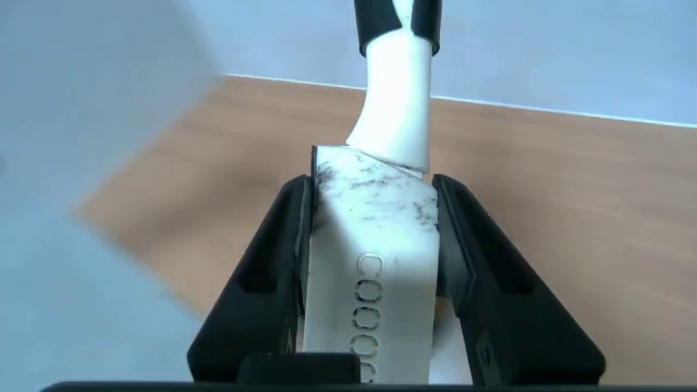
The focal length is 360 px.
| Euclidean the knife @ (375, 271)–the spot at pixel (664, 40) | 0.59m |
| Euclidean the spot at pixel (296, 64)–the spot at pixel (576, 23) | 0.66m |
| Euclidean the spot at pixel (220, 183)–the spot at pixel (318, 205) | 0.76m |
